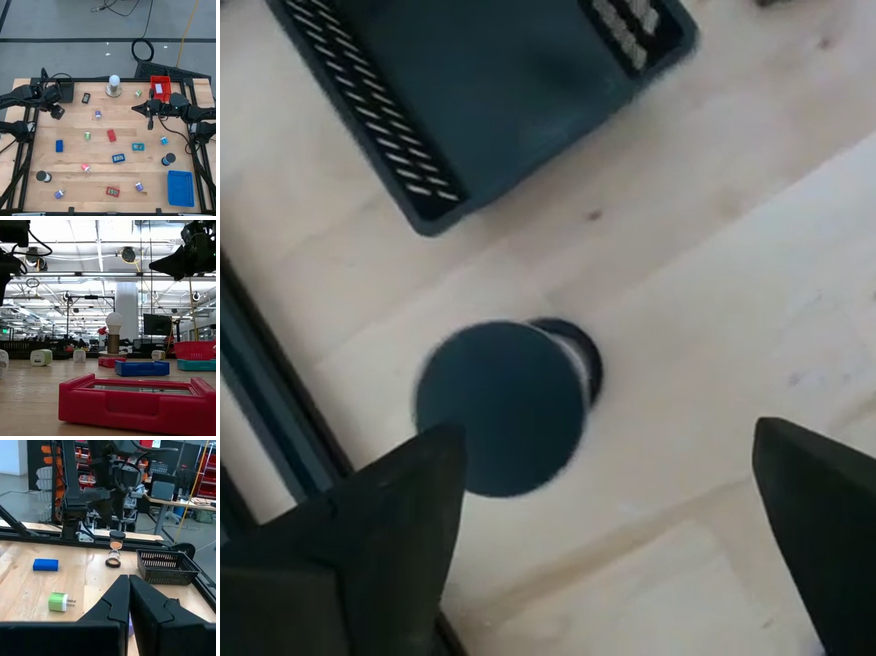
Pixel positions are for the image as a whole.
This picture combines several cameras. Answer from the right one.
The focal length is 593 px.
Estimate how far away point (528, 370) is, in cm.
14.7
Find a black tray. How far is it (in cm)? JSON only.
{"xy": [494, 83], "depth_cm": 24.5}
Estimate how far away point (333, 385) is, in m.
0.260
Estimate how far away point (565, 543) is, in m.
0.249
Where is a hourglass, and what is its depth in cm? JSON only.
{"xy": [505, 405], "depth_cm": 14.8}
